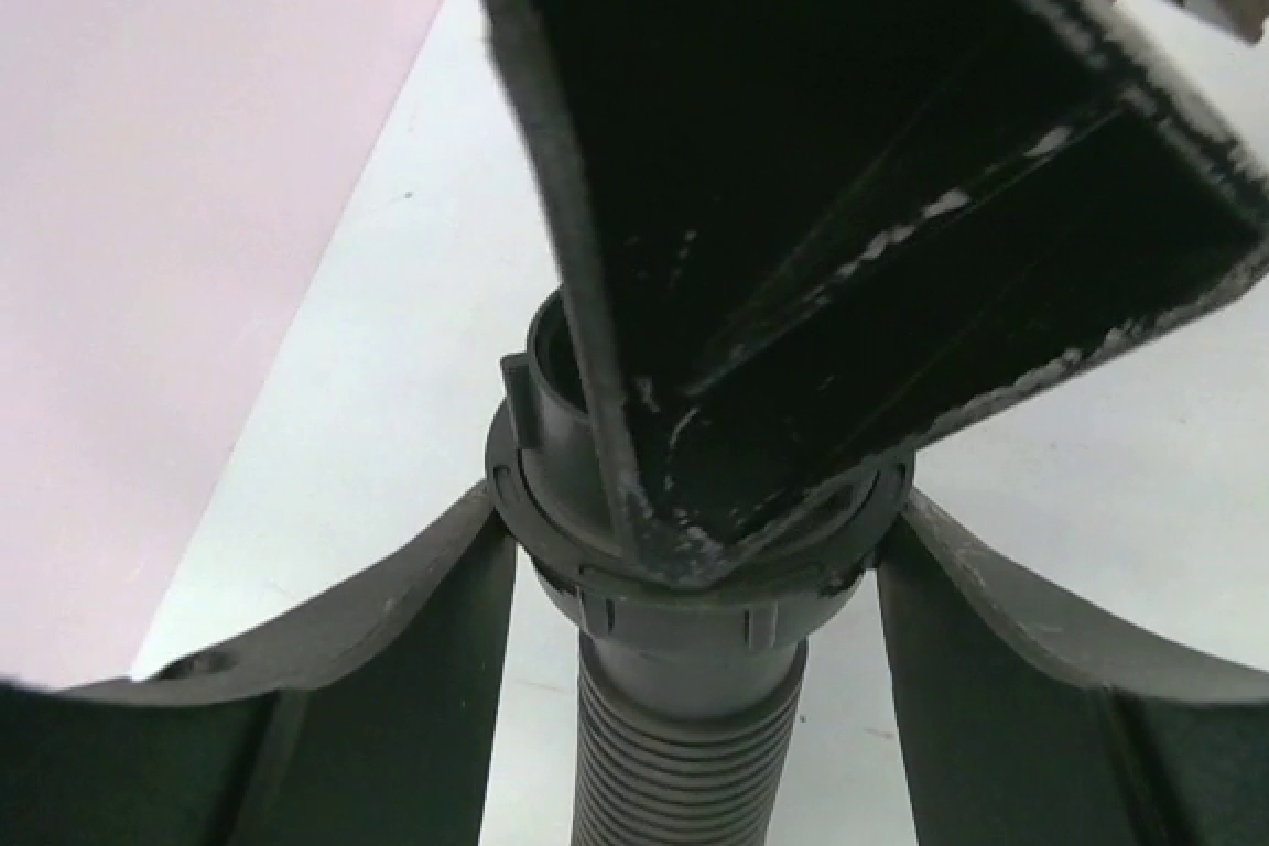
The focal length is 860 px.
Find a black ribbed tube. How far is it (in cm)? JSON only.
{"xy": [673, 809], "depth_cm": 14.4}
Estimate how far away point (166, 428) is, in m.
0.523
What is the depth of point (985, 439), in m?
0.313
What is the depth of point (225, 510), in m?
0.530
